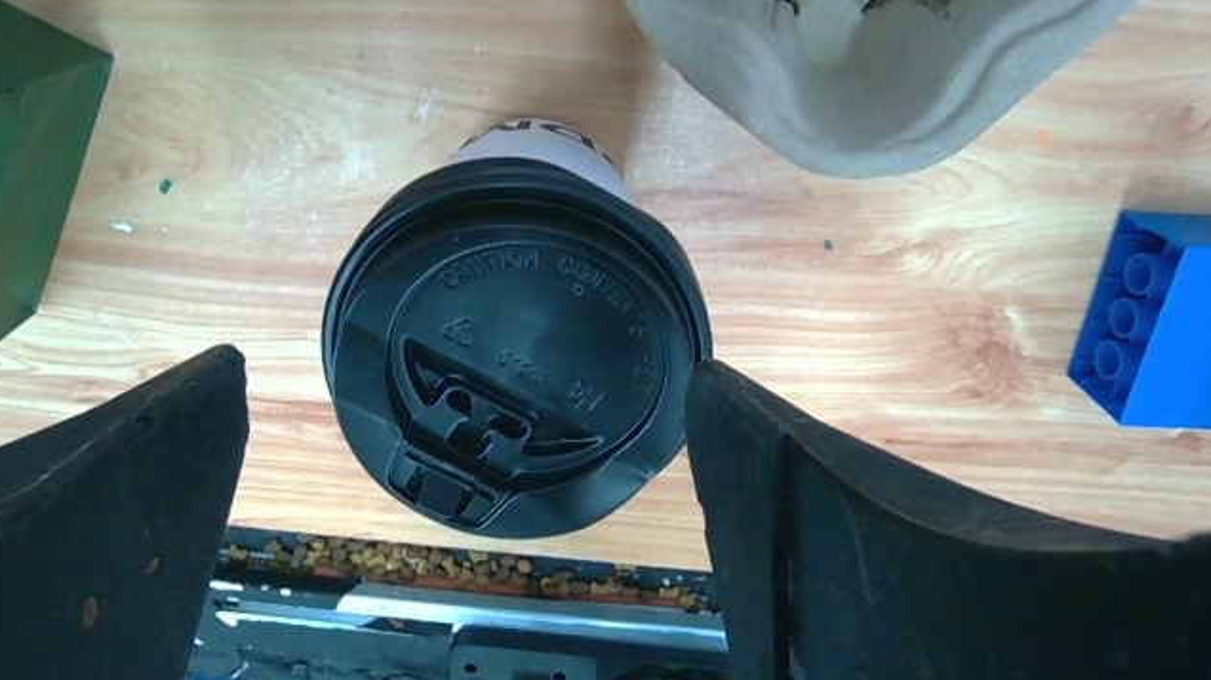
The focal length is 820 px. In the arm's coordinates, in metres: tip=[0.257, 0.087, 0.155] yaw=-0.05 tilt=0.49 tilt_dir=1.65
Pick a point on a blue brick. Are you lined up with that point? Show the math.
Blue brick: pixel (1202, 275)
Where the gripper would land: (475, 312)
Offset right in the image ≈ 0.211 m
Offset up in the image ≈ -0.024 m (measured in the arm's xy plane; from this camera angle, the point appears above the landing spot)
Image right, in the arm's axes = (cos(yaw), sin(yaw)) = (cos(-0.05), sin(-0.05)) = (0.999, -0.050)
Image up, in the arm's axes = (-sin(yaw), cos(yaw)) = (0.050, 0.999)
Move = offset right * image right + offset up * image up = 0.211 * (0.999, -0.050) + (-0.024) * (0.050, 0.999) = (0.210, -0.035) m
New position = tip + move = (0.257, 0.087) + (0.210, -0.035) = (0.467, 0.052) m
Distance to move = sqrt(0.210^2 + (-0.035)^2) = 0.213 m
Lined up (within 0.02 m)? 0.213 >= 0.02, so no
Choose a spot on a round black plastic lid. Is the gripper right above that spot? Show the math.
Round black plastic lid: pixel (518, 345)
Where the gripper would land: (475, 312)
Offset right in the image ≈ 0.008 m
Offset up in the image ≈ -0.008 m
Image right, in the arm's axes = (cos(yaw), sin(yaw)) = (cos(-0.05), sin(-0.05)) = (0.999, -0.050)
Image up, in the arm's axes = (-sin(yaw), cos(yaw)) = (0.050, 0.999)
Move = offset right * image right + offset up * image up = 0.008 * (0.999, -0.050) + (-0.008) * (0.050, 0.999) = (0.008, -0.008) m
New position = tip + move = (0.257, 0.087) + (0.008, -0.008) = (0.265, 0.079) m
Distance to move = sqrt(0.008^2 + (-0.008)^2) = 0.011 m
Lined up (within 0.02 m)? 0.011 < 0.02, so yes
